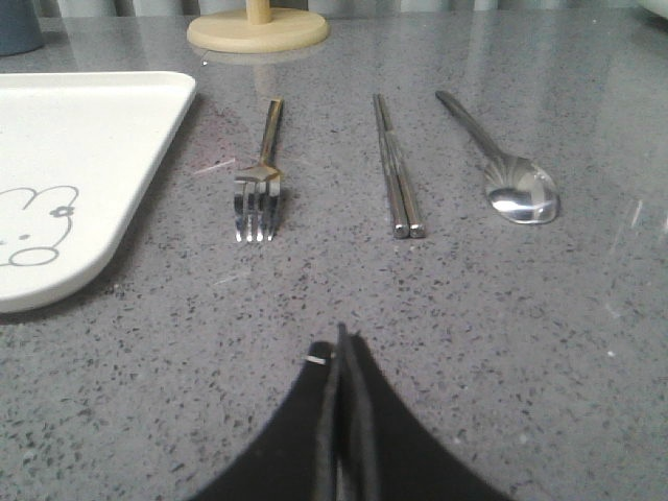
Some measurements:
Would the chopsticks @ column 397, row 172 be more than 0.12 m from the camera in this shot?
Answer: yes
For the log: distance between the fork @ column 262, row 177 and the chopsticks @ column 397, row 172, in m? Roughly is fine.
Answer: 0.07
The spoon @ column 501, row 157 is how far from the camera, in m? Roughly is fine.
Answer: 0.30
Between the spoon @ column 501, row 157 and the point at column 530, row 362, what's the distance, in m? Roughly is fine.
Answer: 0.16
